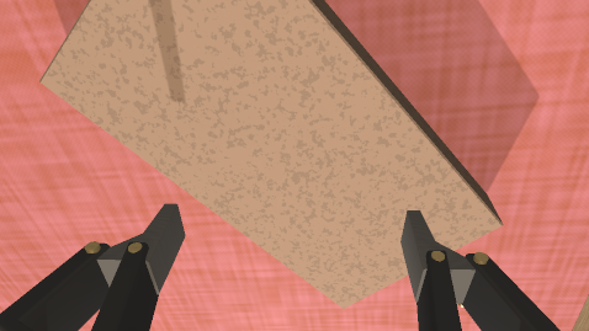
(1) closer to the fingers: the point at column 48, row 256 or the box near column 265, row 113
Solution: the box near column 265, row 113
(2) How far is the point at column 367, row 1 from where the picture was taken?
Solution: 154 mm
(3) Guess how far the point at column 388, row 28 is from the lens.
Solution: 160 mm
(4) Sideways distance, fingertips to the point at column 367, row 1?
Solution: 31 mm right
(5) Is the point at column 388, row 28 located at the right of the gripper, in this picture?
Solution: yes
